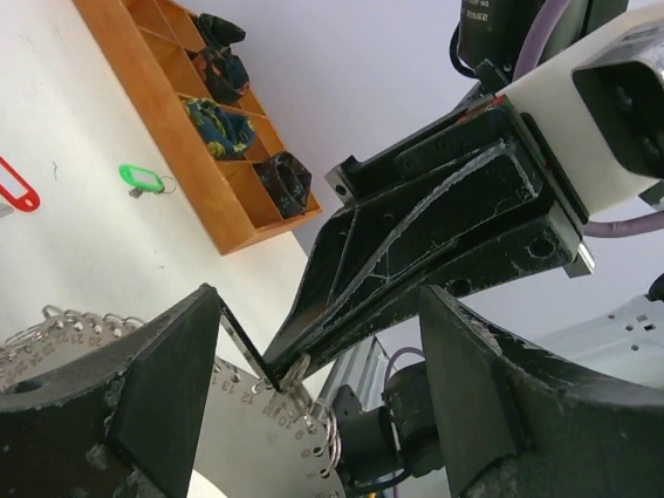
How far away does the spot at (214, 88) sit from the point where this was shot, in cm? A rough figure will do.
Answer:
55 cm
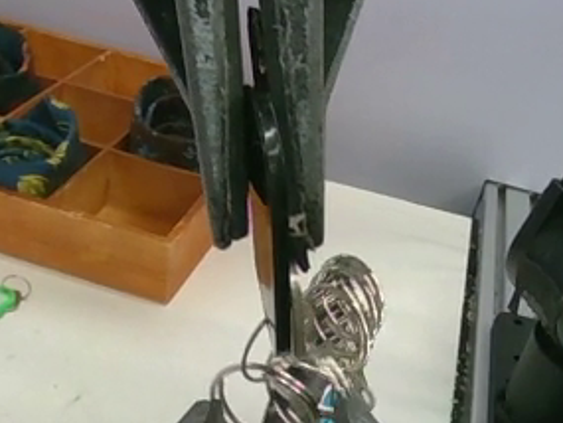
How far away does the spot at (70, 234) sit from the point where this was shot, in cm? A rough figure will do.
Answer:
49 cm
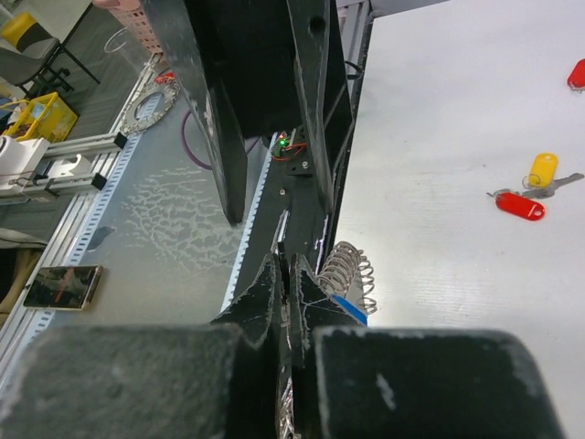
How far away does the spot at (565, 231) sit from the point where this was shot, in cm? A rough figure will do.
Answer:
36 cm
